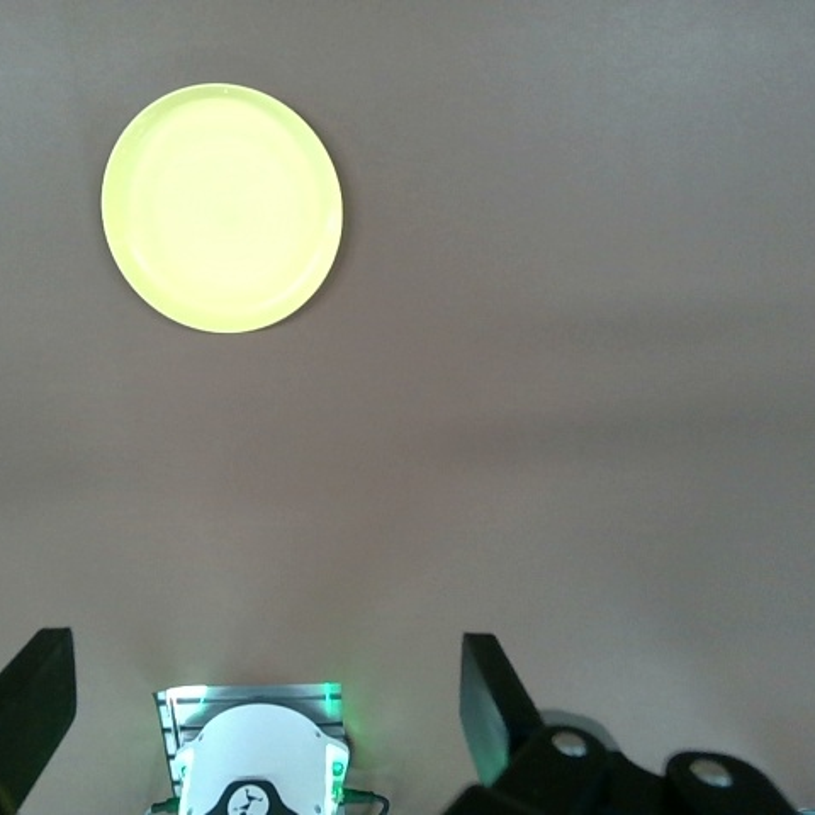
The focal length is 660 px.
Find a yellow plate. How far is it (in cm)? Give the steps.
Location: (221, 187)
Edges: (222, 85), (222, 331)
Size in pixels = 331 − 85 = 246 px
True size ≈ 18.5 cm
Depth = focal length × true size / size in pixels = 660 × 18.5 / 246 = 49.6 cm
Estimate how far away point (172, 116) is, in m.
0.49
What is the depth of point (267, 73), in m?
0.49
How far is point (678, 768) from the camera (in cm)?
9.8
